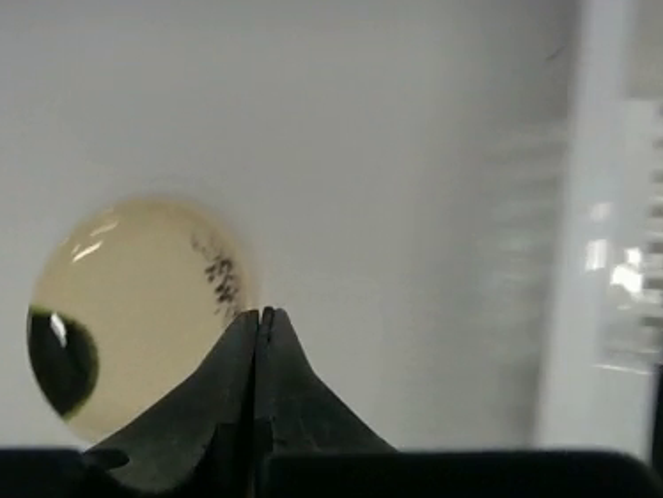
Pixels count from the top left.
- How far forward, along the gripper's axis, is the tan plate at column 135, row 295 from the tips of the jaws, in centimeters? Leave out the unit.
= 17.1
